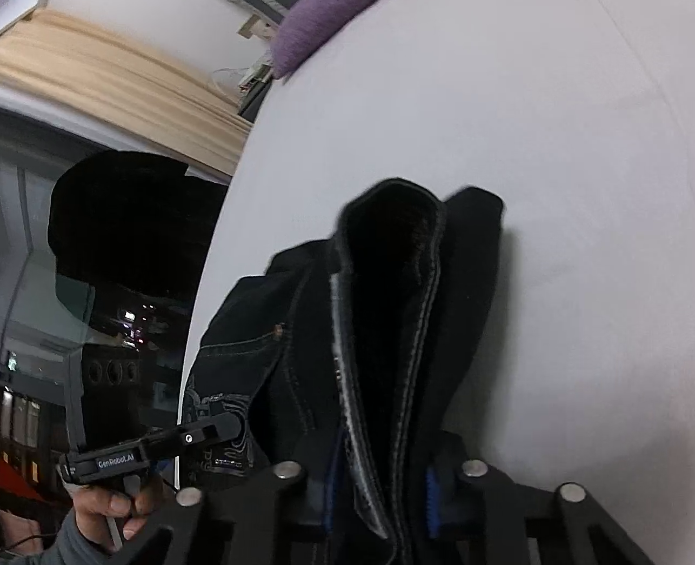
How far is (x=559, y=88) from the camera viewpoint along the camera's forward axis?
0.155 meters

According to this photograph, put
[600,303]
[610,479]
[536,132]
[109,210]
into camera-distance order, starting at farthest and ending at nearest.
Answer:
[109,210] → [536,132] → [600,303] → [610,479]

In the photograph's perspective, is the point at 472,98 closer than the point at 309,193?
Yes

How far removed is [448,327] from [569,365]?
53 mm

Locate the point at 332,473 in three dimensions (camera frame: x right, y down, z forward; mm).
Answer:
(-5, 52, 81)

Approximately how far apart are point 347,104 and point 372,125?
0.354ft

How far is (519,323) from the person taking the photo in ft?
0.425

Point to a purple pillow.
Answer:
(333, 10)

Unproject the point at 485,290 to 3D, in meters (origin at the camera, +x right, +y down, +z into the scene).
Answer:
(0.053, 0.002, 0.121)

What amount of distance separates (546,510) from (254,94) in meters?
1.879

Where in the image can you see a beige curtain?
(105, 81)

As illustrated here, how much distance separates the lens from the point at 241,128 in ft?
6.135

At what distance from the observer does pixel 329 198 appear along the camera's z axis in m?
0.305

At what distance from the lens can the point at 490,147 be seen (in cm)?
18.1

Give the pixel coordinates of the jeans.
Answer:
(391, 280)

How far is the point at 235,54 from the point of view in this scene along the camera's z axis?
5.766 feet

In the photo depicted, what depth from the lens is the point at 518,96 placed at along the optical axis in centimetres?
17.8

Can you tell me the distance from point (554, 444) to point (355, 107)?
379 mm

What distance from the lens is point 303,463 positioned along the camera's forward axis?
85mm
